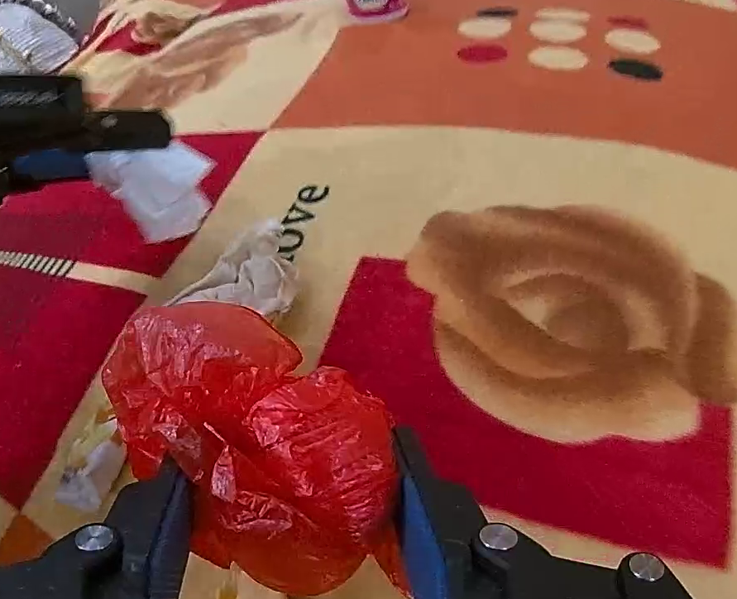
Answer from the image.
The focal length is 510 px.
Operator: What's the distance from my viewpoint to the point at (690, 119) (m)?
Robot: 0.230 meters.
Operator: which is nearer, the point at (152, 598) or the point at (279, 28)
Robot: The point at (152, 598).
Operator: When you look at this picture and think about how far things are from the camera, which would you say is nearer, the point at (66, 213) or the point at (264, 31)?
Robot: The point at (66, 213).
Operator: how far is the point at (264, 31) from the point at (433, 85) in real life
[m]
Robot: 0.218 meters.
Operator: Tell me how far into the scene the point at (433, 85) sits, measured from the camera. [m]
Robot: 0.293 meters.
